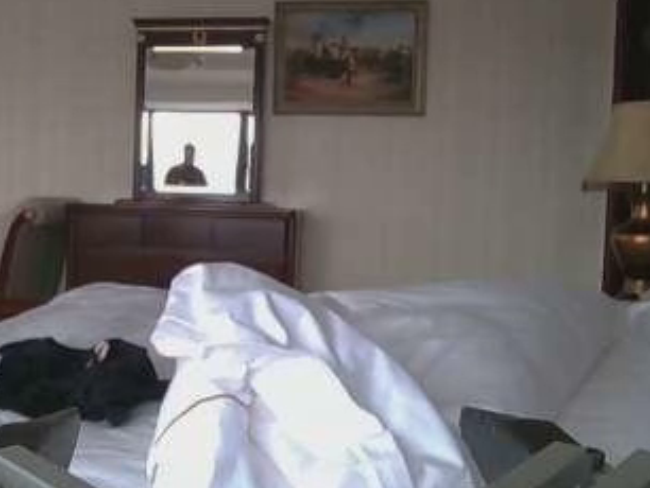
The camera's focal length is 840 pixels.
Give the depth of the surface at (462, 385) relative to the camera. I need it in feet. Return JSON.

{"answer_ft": 4.0}

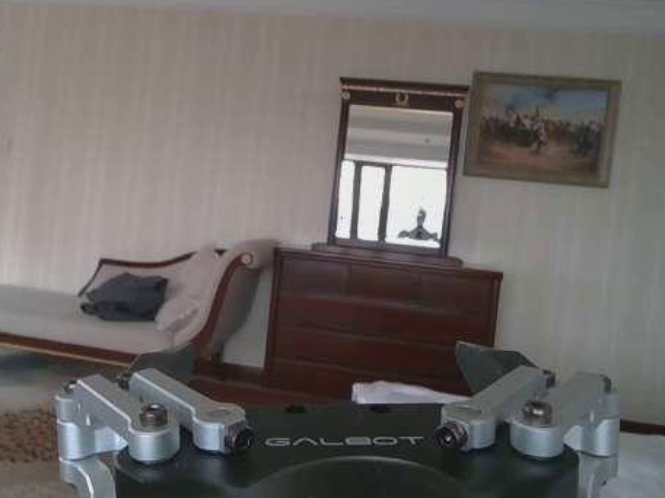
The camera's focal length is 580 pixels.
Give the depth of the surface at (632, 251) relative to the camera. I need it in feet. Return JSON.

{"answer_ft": 11.0}

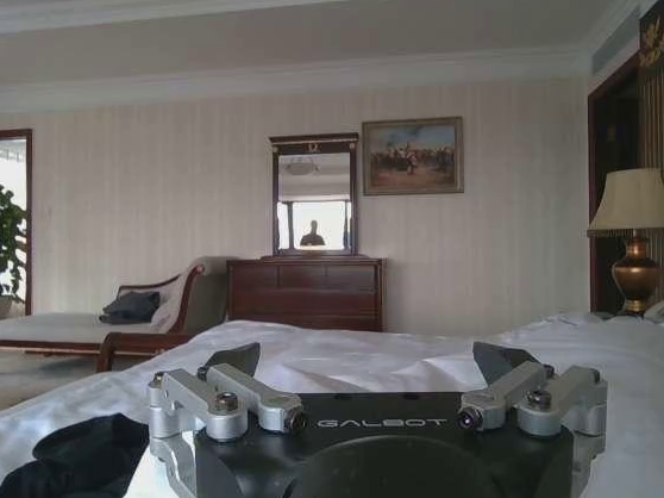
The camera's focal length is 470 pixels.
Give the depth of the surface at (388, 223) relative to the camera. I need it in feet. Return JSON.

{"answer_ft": 12.5}

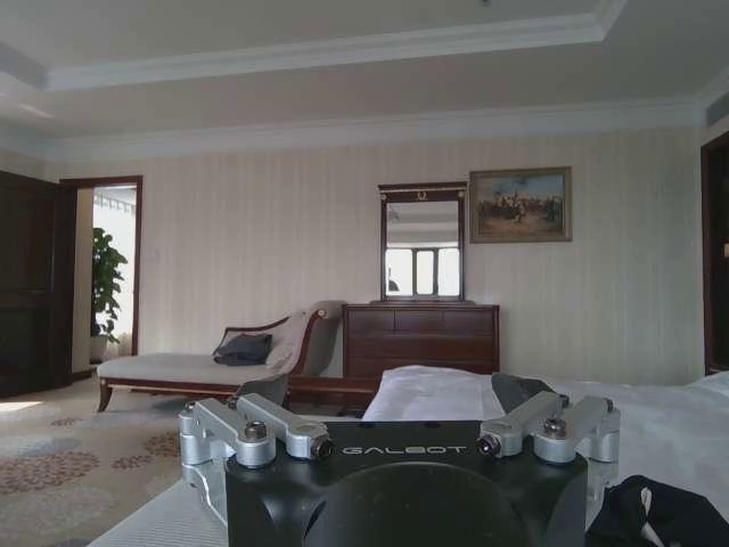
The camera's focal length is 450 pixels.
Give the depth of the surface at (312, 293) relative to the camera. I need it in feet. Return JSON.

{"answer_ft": 13.1}

